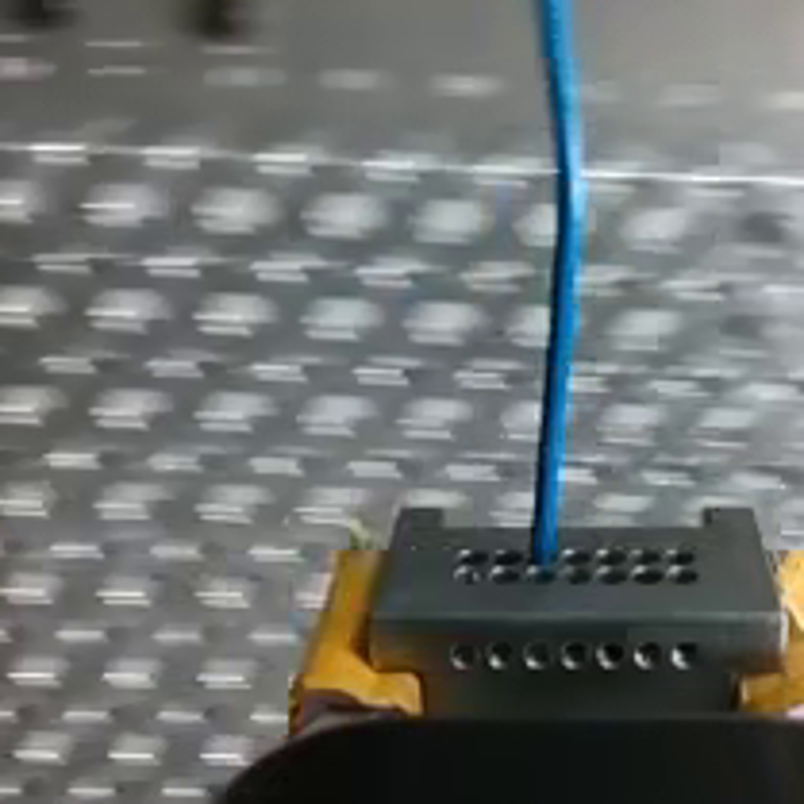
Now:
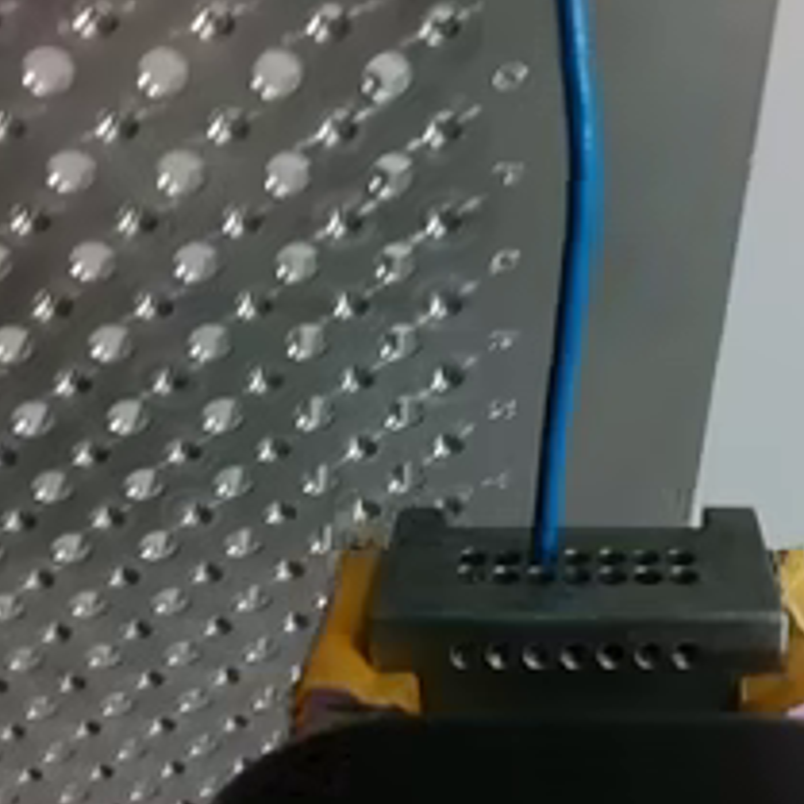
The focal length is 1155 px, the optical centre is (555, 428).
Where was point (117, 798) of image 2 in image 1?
out of view
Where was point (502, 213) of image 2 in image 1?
out of view
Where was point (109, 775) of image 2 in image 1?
out of view
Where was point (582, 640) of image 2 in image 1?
moved
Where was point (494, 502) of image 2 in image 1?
out of view
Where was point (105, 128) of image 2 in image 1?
out of view
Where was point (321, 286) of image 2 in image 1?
out of view
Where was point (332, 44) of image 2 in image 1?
out of view
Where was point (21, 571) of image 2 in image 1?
out of view
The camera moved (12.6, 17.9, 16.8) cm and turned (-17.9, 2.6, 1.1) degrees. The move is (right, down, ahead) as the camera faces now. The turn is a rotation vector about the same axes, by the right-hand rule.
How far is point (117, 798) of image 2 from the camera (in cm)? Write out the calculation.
Match in image 1: out of view, so can't triangulate
Depth by eye ≈ 34.5 cm
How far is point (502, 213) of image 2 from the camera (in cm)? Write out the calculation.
Match in image 1: out of view, so can't triangulate
Depth by eye ≈ 23.6 cm
